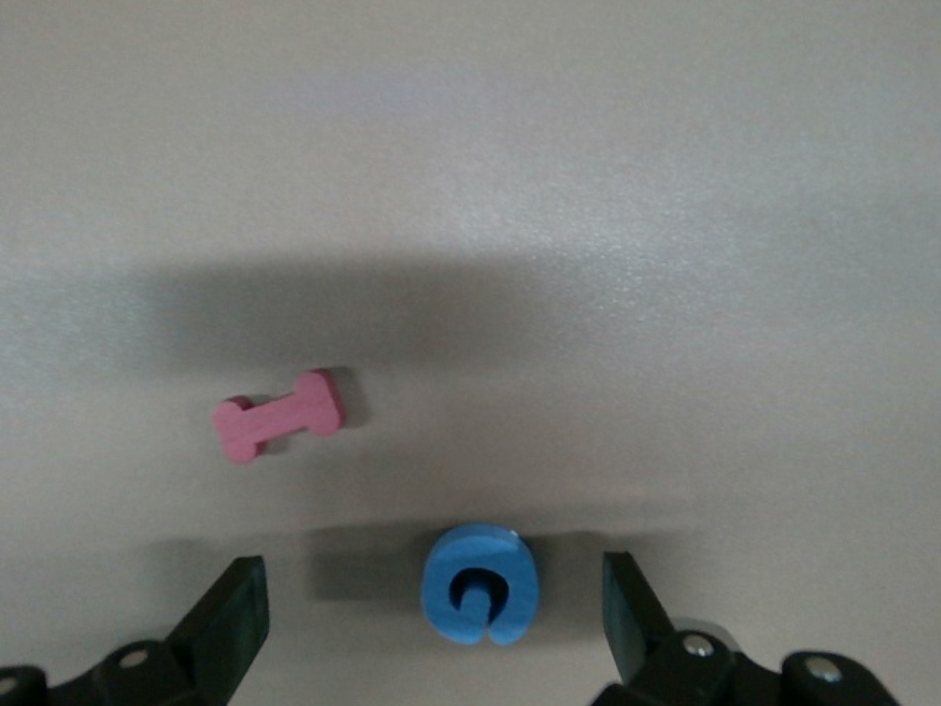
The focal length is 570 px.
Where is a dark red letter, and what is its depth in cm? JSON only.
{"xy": [278, 415], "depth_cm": 14.6}
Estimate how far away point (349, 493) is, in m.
0.154
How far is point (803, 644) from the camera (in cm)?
15.8
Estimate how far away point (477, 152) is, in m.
0.145
